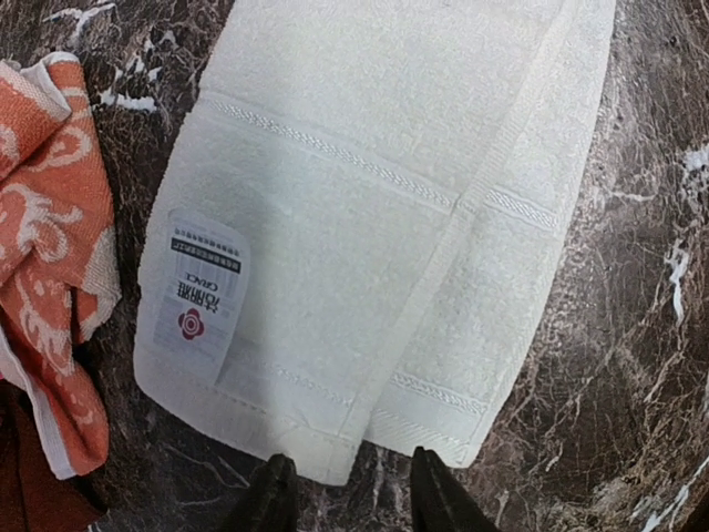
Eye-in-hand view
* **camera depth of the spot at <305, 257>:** 11.9 cm
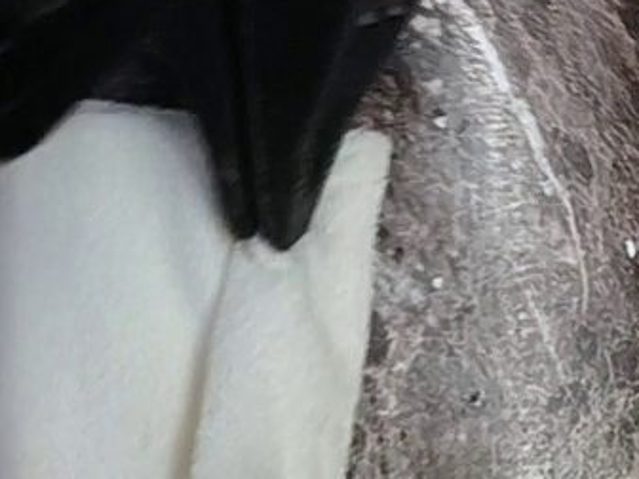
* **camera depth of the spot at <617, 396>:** 18.0 cm
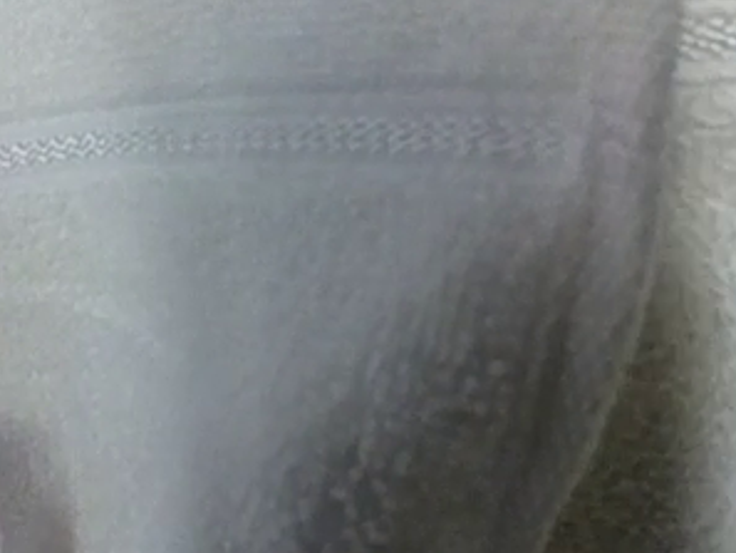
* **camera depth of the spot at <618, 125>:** 7.1 cm
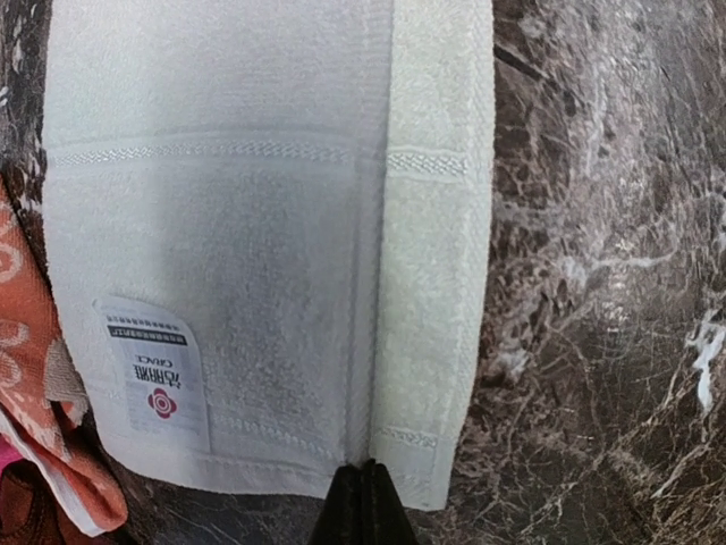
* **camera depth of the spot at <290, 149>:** 8.3 cm
